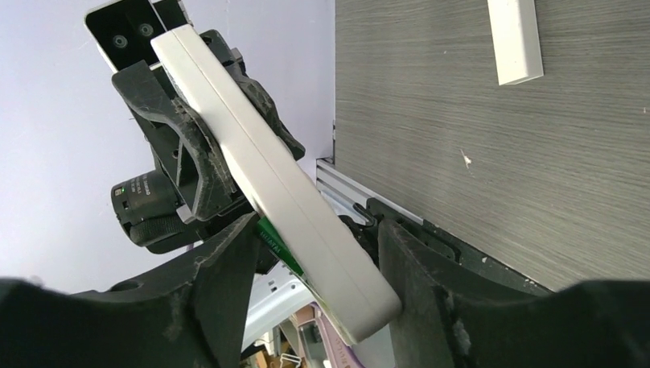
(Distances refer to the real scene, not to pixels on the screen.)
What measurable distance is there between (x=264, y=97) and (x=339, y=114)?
0.532 meters

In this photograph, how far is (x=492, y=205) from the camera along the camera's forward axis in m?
0.375

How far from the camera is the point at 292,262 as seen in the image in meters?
0.118

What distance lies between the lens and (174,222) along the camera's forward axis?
11.05 inches

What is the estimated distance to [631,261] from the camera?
26.8cm

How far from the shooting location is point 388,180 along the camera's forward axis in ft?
1.789

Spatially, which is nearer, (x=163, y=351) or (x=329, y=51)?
(x=163, y=351)

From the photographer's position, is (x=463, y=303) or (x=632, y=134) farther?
(x=632, y=134)

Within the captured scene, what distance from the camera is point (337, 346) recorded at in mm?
742

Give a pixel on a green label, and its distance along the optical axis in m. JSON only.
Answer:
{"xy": [275, 237], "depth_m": 0.121}

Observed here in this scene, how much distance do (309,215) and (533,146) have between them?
0.966 ft

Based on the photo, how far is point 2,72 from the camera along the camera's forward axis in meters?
0.494

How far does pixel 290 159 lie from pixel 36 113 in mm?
594

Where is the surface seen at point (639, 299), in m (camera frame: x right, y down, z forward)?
(0.031, 0.011, 0.033)

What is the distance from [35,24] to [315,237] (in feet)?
2.008

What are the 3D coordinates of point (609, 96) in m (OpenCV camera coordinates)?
(0.218, -0.067, 0.264)

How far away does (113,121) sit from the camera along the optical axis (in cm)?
57.4

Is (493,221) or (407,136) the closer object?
(493,221)
